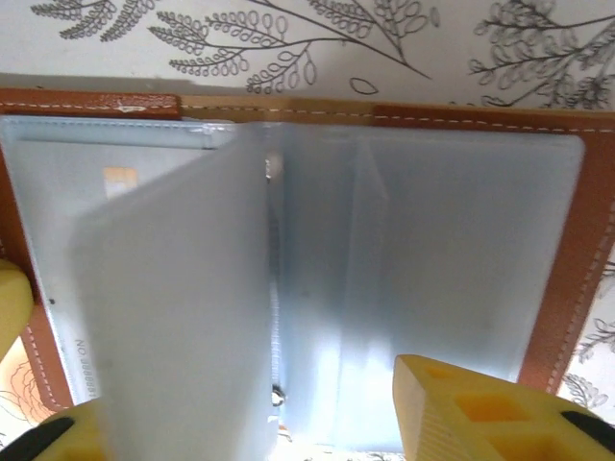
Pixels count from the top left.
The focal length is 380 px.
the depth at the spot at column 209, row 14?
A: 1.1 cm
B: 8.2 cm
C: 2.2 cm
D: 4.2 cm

B

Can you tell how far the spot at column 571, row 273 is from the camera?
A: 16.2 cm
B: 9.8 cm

B

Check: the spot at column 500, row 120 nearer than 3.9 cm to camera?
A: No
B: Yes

A

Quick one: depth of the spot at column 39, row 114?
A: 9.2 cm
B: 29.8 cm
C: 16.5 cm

A

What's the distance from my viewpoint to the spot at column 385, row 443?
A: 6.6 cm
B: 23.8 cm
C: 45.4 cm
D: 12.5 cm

D

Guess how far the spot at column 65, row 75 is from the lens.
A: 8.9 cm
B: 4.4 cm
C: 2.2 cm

A

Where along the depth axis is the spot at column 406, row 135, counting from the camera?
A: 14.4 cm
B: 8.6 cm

B

